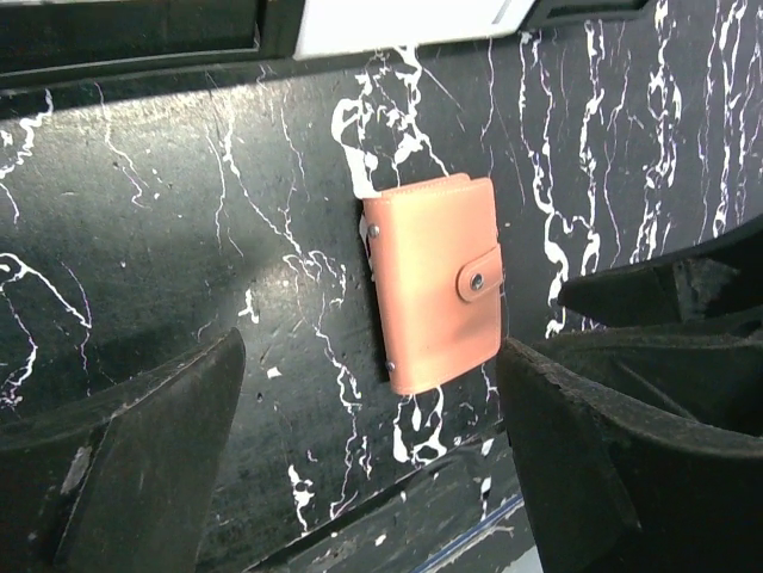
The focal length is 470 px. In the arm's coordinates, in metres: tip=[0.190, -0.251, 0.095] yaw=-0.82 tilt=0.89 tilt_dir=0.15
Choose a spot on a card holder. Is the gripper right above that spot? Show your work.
Card holder: pixel (433, 232)
Spot straight below the gripper: (269, 305)
Error right in the picture ~ 0.077 m
Error up in the picture ~ 0.032 m
Picture right, in the arm's axes = (cos(yaw), sin(yaw)) = (cos(-0.82), sin(-0.82)) = (0.682, -0.731)
Picture up, in the arm's axes = (-sin(yaw), cos(yaw)) = (0.731, 0.682)
Move = error right * picture right + error up * picture up = 0.077 * (0.682, -0.731) + 0.032 * (0.731, 0.682) = (0.076, -0.034) m
Target = tip + move = (0.190, -0.251) + (0.076, -0.034) = (0.266, -0.285) m
Length of the move = sqrt(0.076**2 + (-0.034)**2) = 0.083 m
Lined up (within 0.02 m)? 0.083 >= 0.02, so no
